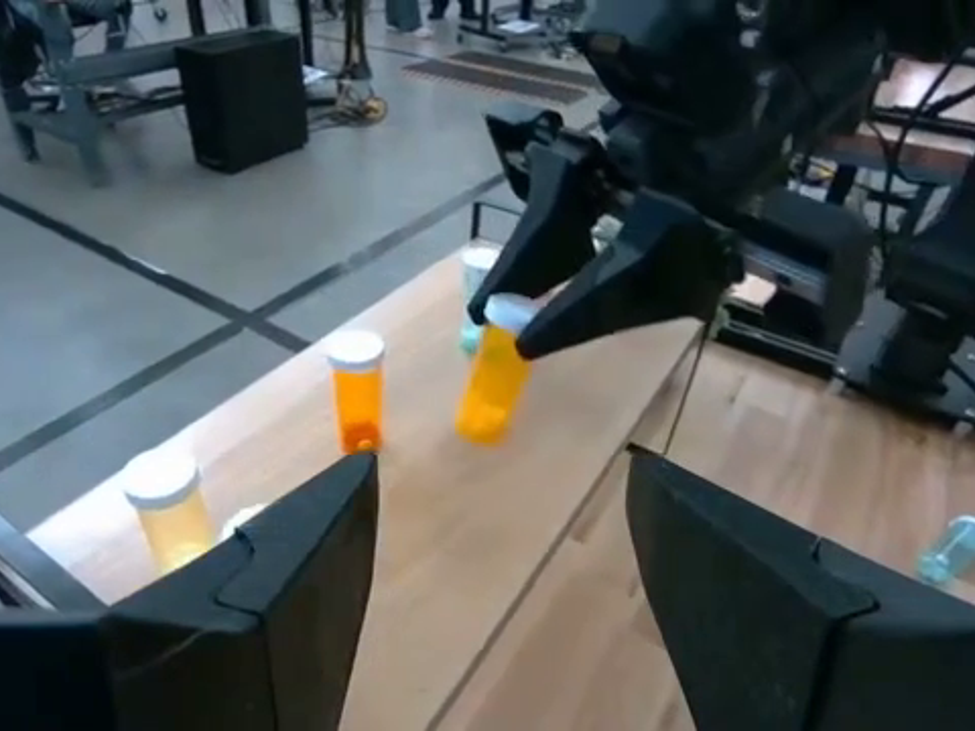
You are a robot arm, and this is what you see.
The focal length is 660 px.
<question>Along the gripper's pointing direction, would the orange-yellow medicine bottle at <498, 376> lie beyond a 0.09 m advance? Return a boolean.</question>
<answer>True</answer>
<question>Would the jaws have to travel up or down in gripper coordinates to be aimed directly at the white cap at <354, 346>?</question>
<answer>In the gripper frame, pointing straight at the white cap at <354, 346> requires the gripper to move down.</answer>
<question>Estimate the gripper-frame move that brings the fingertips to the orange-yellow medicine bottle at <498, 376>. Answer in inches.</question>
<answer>In the end effector's frame, the offset from the fingertips to the orange-yellow medicine bottle at <498, 376> is 0.3 in right, 1.6 in down and 6.4 in forward.</answer>
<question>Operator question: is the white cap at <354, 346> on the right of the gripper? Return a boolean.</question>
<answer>False</answer>
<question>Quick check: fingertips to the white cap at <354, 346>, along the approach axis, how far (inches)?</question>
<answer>Along the gripper's pointing direction, the white cap at <354, 346> lies ahead of the fingertips by 7.8 in.</answer>
